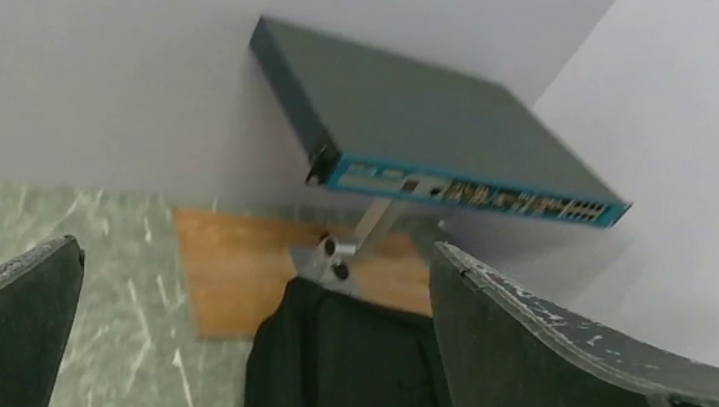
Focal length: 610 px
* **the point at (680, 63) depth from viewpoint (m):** 0.92
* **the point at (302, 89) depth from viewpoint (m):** 0.64
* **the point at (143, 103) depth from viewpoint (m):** 0.76
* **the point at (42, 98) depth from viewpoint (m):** 0.69
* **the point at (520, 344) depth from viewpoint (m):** 0.10
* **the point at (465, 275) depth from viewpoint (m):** 0.12
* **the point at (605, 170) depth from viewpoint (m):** 0.99
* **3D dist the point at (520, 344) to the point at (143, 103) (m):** 0.74
